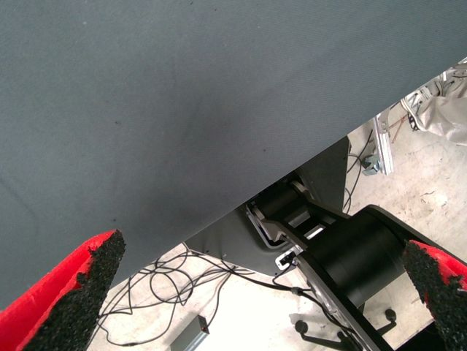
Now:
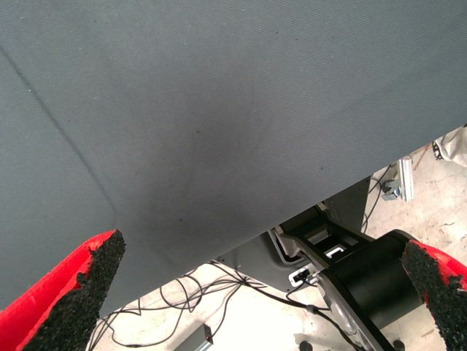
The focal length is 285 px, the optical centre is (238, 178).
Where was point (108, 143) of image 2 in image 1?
[11, 145]
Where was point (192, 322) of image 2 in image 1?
[186, 314]
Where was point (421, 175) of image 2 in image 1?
[399, 148]
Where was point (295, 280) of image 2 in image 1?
[282, 263]
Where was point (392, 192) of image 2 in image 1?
[372, 167]
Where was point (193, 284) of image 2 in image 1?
[182, 278]
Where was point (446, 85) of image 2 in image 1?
[390, 49]
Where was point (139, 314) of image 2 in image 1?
[131, 313]
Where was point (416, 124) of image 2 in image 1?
[362, 95]
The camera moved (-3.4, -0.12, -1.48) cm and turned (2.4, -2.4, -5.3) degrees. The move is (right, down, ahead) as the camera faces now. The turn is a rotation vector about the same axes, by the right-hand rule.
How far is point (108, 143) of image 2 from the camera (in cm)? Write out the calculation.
Same point in image 1: (11, 145)
Lens distortion: small
Without the rotation = (11, 145) rotated by (-2.4, 2.4, 5.3) degrees = (34, 138)
Parallax in x = 34 - 108 = -74 px
Pixels from centre = 34 - 238 = -204 px
Depth = (focal length * move right - pixels from centre * move ahead) / parallax = (285 * (-3.4) - (-204) * (-1.48)) / (-74) = (-969 - 301.92) / (-74) = -1270.92 / (-74) = 17.2 cm
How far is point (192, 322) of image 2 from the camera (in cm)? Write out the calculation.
Same point in image 1: (186, 314)
Lens distortion: small
Without the rotation = (186, 314) rotated by (-2.4, 2.4, 5.3) degrees = (184, 323)
Parallax in x = 184 - 192 = -8 px, too small to triangulate
Estimated depth ~ 131.3 cm
